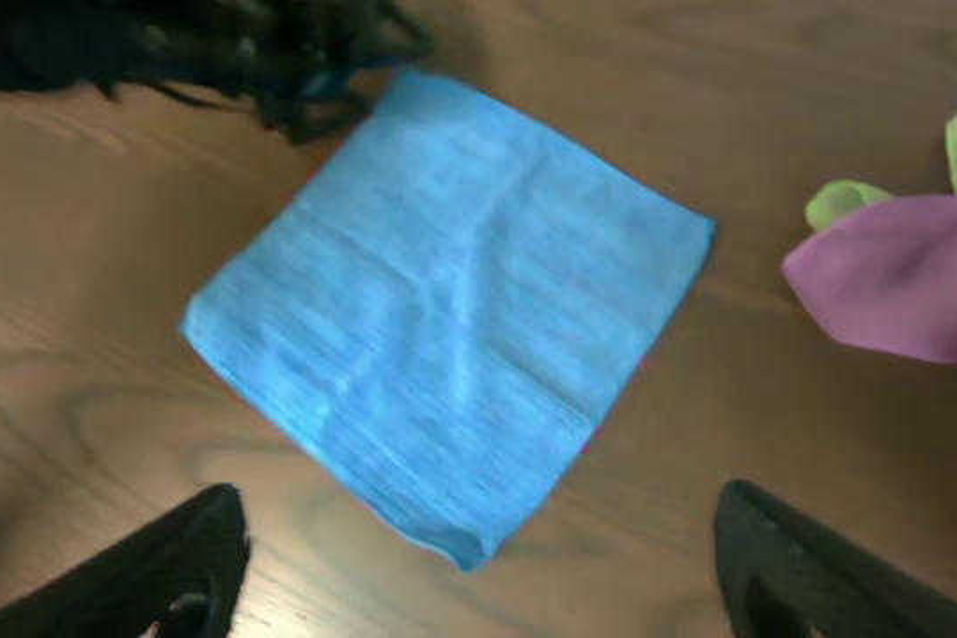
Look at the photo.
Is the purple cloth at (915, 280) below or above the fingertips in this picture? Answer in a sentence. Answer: In the picture, the purple cloth at (915, 280) is above the fingertips.
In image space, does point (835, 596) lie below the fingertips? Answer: Yes.
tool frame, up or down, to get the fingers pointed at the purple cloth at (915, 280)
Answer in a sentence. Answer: To aim directly at the purple cloth at (915, 280), the end effector must shift, in its own frame, down.
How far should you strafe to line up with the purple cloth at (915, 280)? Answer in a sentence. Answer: Relative to the jaws, the side-to-side position of the purple cloth at (915, 280) is 26.8 cm to the right.
